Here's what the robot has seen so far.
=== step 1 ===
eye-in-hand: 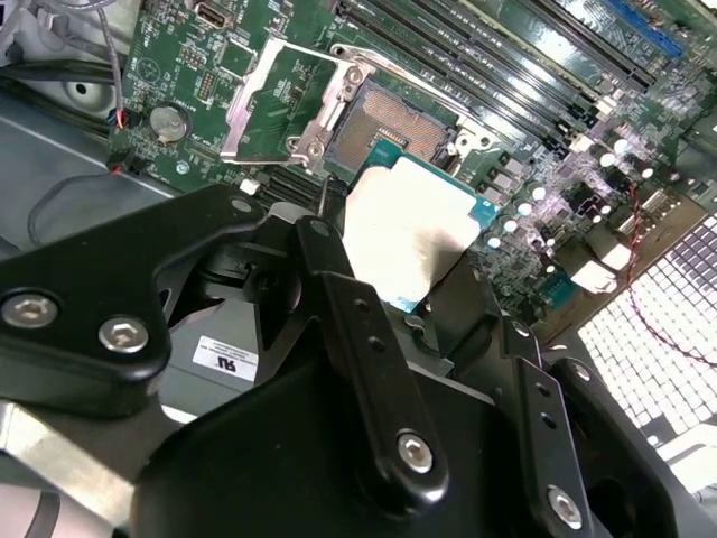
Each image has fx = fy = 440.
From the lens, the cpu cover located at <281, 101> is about 0.243 m away.
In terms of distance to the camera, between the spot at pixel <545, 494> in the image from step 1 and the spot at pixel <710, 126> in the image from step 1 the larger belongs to the spot at pixel <710, 126> in the image from step 1.
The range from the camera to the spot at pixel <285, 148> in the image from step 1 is 0.259 m.
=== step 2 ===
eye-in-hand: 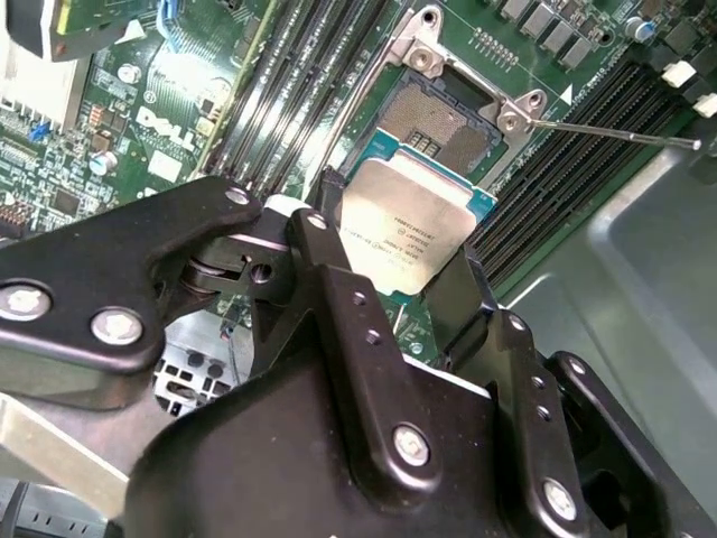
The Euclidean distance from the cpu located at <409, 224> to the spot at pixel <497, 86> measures 0.083 m.
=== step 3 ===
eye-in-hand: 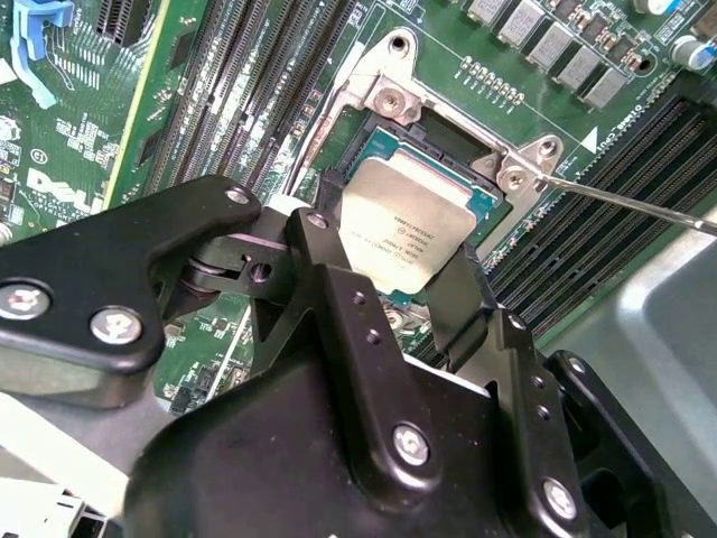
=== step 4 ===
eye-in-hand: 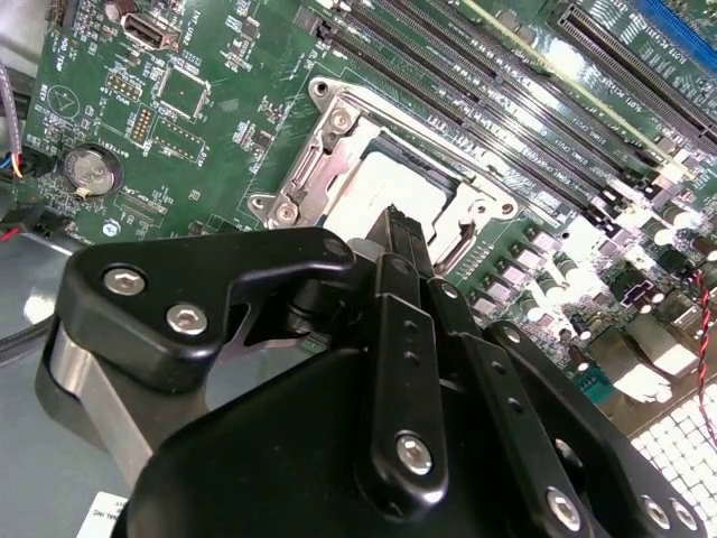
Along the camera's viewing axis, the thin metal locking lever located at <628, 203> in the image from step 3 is 0.108 m out.
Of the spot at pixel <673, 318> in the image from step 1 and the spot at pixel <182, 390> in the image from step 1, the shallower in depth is the spot at pixel <182, 390> in the image from step 1.
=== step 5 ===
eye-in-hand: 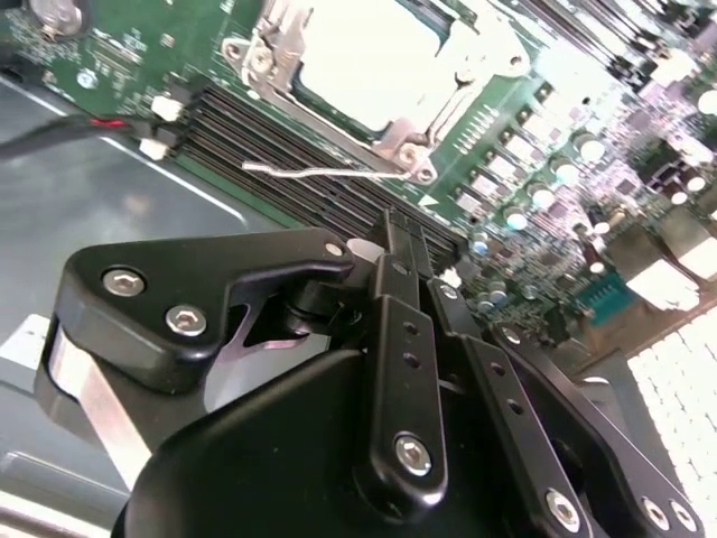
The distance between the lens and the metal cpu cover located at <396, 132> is 0.179 m.
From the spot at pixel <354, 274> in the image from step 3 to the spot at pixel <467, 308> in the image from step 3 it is 0.051 m.
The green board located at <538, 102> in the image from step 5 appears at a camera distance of 0.171 m.
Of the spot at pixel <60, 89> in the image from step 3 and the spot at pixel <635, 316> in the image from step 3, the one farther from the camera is the spot at pixel <635, 316> in the image from step 3.
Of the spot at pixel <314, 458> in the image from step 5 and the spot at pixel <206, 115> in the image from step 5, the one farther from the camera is the spot at pixel <206, 115> in the image from step 5.
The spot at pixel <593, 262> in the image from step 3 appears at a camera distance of 0.160 m.
